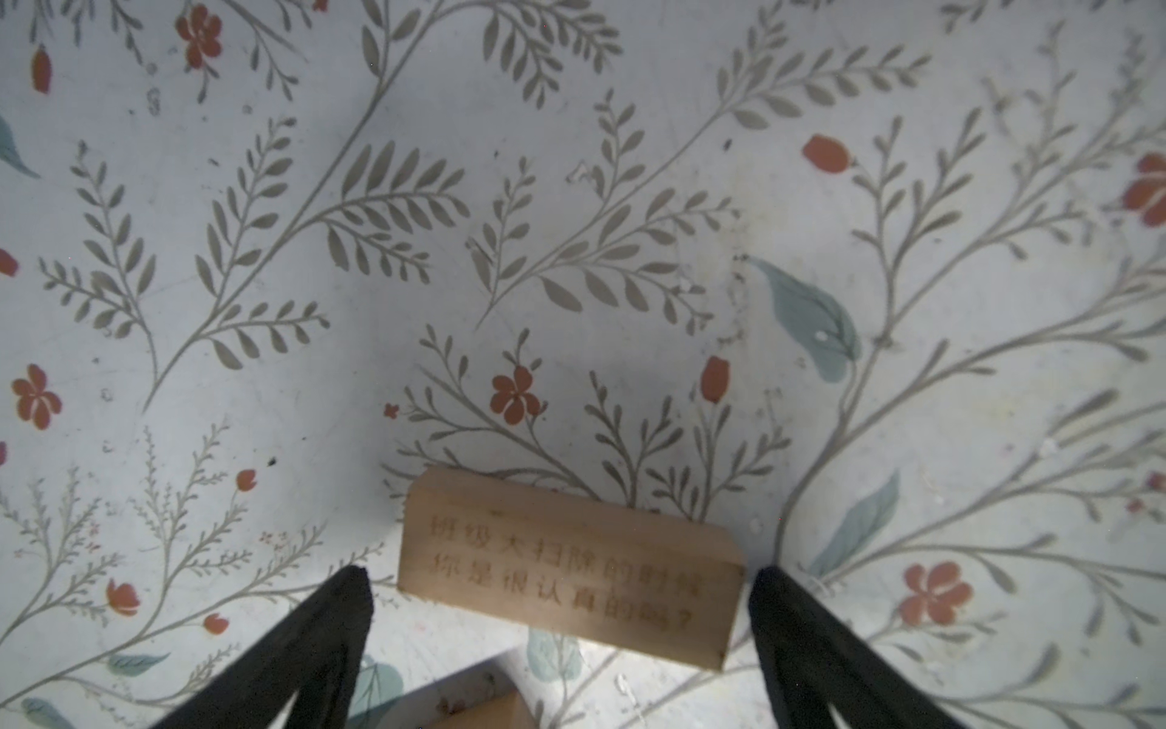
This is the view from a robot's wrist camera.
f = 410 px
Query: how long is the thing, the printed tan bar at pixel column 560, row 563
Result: 7.5 cm
